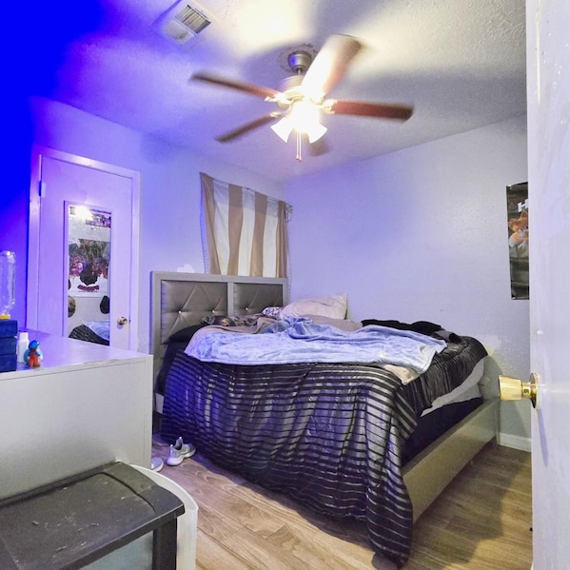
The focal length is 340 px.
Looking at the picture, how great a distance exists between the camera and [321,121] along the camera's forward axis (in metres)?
2.71

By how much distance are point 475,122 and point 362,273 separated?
1.61 meters

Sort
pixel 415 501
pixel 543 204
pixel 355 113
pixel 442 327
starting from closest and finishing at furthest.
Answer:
1. pixel 543 204
2. pixel 415 501
3. pixel 355 113
4. pixel 442 327

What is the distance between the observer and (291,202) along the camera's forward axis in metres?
4.16

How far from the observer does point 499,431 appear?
267 cm

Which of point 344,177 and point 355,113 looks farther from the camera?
point 344,177

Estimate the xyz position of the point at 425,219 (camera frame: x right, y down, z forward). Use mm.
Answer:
(1296, -604, 3141)

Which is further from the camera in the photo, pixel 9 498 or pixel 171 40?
pixel 171 40

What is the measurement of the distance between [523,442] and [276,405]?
2053 mm

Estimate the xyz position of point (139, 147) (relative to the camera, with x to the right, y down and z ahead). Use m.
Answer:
(-1.24, -1.17, 2.90)

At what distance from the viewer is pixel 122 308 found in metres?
2.75

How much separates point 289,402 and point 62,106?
8.53 ft

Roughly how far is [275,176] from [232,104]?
154 centimetres

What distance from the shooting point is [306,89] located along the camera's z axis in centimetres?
186

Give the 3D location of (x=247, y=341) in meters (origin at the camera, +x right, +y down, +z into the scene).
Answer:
(-0.25, 0.39, 2.33)

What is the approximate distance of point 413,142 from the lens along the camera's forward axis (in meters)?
3.10

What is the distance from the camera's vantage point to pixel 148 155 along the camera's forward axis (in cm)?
296

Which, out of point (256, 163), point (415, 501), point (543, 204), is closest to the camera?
point (543, 204)

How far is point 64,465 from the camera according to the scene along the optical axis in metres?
0.99

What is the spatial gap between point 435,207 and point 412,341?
5.13 ft

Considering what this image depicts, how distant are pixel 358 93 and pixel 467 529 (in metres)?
2.58

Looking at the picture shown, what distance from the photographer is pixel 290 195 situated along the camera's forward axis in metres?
4.18

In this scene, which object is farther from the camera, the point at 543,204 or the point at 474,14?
the point at 474,14
